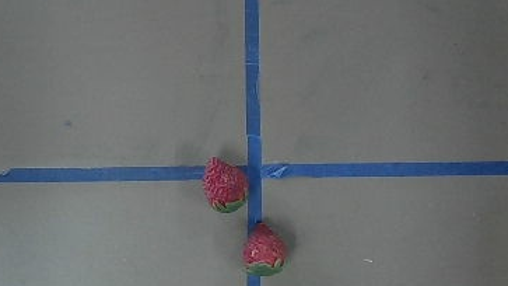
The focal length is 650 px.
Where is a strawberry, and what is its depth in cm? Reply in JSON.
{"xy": [224, 184], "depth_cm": 43.4}
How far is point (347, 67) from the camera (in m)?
0.460
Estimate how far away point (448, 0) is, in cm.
45.8
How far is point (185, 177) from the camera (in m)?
0.463
